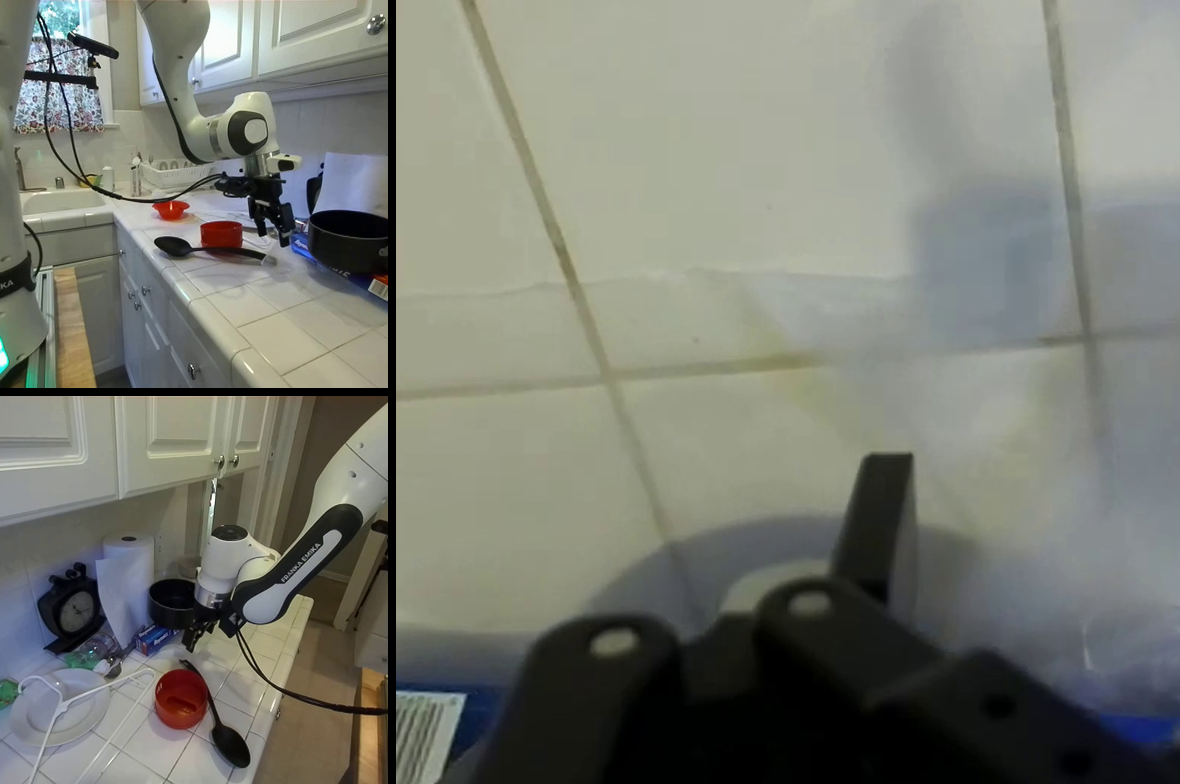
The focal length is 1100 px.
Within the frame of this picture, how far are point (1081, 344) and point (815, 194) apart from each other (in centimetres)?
6.5

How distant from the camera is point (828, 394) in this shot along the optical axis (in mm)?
256

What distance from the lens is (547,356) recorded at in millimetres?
271

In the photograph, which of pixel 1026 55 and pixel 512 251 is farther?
pixel 512 251

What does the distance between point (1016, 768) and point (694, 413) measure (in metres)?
0.191

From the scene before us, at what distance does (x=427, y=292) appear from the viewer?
0.270 meters

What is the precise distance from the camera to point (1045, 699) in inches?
3.57

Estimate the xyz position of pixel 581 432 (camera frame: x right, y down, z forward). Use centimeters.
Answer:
(-4.8, 1.0, 28.1)

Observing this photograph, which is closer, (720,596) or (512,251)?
(512,251)

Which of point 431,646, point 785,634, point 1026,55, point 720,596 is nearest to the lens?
point 785,634

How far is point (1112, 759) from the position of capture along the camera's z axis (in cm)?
8.3

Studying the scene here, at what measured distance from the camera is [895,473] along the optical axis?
0.485 ft

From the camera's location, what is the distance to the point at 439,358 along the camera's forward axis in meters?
0.280

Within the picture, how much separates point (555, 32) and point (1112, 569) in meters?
0.172

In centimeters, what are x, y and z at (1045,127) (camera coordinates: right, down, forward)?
(5.0, -5.2, 20.8)

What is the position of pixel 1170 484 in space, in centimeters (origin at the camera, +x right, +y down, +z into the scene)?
(8.8, 2.2, 24.4)

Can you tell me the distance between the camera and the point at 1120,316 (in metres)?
0.225

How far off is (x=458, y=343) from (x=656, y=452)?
51 millimetres

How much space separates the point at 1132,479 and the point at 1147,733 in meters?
0.063

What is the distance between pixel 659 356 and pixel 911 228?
0.069m

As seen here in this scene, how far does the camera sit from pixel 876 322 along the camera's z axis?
242 millimetres

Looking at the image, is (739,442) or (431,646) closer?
(739,442)

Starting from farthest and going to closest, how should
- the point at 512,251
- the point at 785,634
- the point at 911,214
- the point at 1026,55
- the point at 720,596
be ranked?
1. the point at 720,596
2. the point at 512,251
3. the point at 911,214
4. the point at 1026,55
5. the point at 785,634
